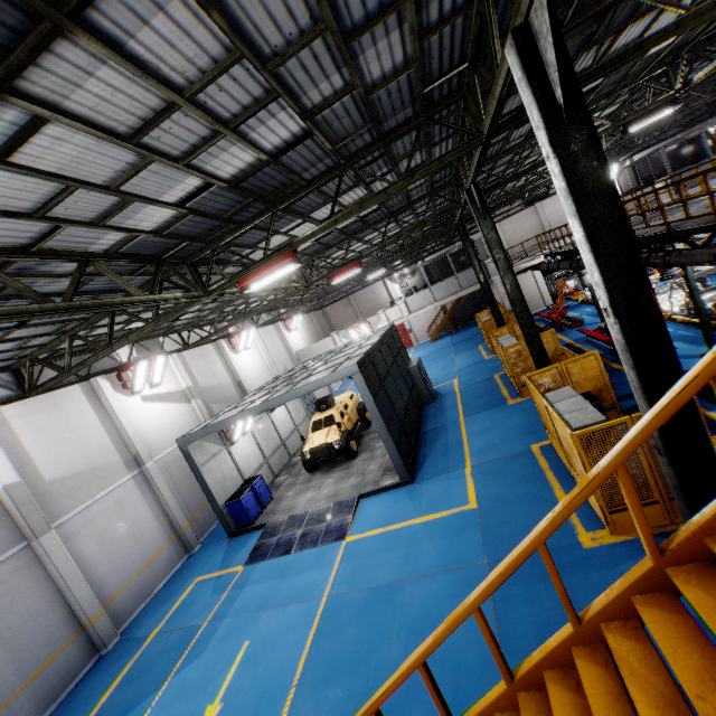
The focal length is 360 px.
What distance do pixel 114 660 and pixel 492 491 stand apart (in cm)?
1175

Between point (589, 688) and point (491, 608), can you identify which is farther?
point (491, 608)

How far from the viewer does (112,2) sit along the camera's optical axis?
2992mm

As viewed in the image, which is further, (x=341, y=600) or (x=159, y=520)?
(x=159, y=520)

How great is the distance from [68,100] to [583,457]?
901 cm

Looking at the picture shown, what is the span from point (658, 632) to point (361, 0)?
21.7ft

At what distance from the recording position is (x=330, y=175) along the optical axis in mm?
8078

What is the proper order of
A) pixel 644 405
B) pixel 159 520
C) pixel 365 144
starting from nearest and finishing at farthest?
pixel 644 405
pixel 365 144
pixel 159 520

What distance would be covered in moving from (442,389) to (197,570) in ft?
46.4

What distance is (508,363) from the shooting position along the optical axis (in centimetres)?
1434

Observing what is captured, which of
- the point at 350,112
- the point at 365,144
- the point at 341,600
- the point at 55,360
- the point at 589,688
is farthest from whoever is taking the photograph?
the point at 55,360

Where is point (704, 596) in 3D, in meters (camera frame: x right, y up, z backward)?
(2.40, -1.65, -2.48)

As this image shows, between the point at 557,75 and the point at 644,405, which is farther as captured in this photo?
the point at 644,405

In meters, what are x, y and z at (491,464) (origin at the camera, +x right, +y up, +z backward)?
(4.13, -3.30, -11.05)

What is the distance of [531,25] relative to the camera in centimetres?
378

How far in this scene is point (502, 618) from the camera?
6.38m

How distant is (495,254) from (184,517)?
611 inches

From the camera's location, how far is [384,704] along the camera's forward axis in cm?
590

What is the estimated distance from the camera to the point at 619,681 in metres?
2.74

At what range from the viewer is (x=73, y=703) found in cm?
930

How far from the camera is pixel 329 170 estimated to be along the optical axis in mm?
8094

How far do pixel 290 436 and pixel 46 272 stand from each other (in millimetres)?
15365

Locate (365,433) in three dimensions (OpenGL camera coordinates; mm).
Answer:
(375, -3889, -18438)
